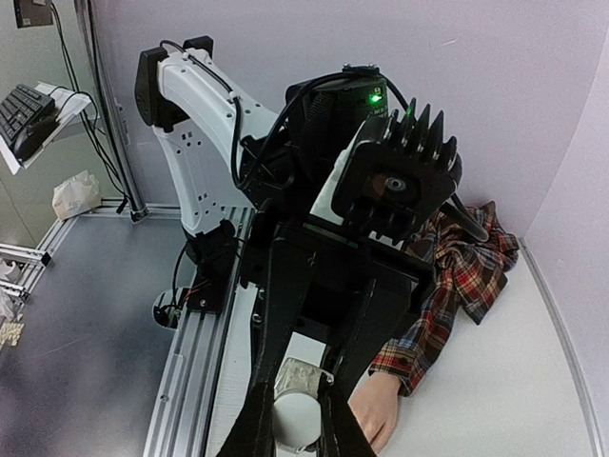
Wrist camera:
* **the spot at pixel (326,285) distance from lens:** 16 cm
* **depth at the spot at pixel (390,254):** 16 cm
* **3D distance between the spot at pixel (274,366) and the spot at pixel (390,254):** 8 cm
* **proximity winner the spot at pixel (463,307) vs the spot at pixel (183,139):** The spot at pixel (183,139)
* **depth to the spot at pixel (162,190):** 77 cm
